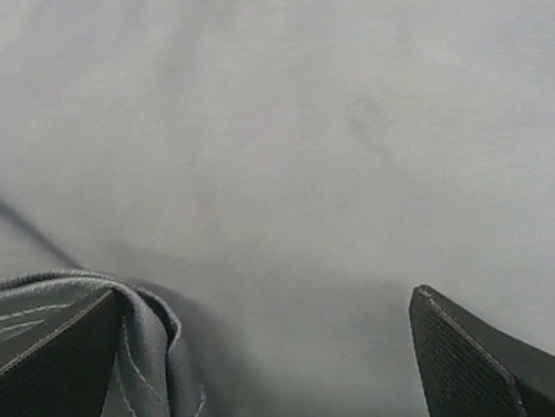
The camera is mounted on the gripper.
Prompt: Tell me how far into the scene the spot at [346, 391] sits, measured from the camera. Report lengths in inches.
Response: About 6.2 in from the camera.

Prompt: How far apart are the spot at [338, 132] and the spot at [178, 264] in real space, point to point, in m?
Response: Approximately 0.063 m.

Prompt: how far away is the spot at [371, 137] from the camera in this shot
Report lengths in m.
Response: About 0.169 m.

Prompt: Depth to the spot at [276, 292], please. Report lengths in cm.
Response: About 16.5 cm from the camera.

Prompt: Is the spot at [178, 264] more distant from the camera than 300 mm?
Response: no

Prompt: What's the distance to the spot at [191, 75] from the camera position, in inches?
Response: The spot at [191, 75] sits about 7.2 in away.

